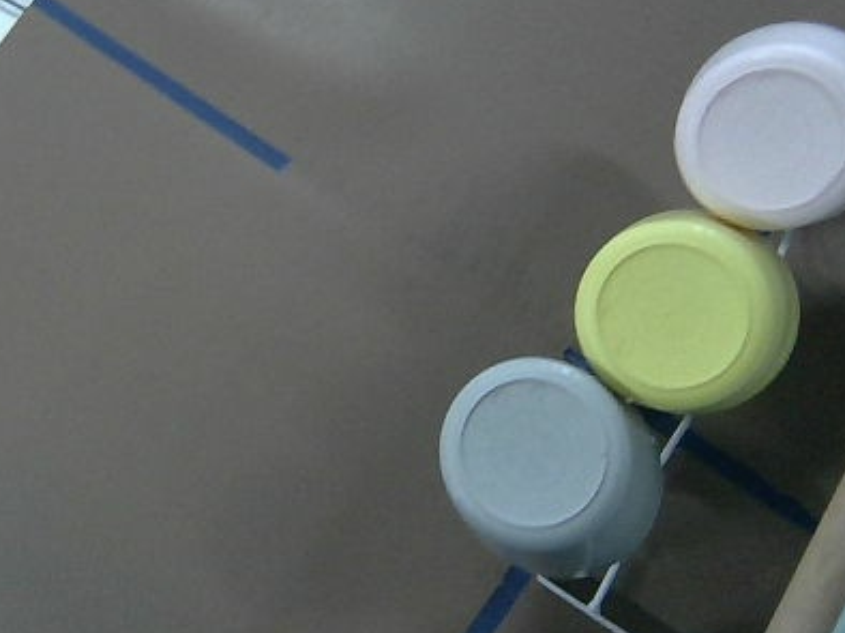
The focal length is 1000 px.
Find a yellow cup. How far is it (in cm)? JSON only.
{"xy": [687, 305], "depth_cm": 30.7}
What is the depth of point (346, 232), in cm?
50.2
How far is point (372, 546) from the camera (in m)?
0.461
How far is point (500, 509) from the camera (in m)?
0.305
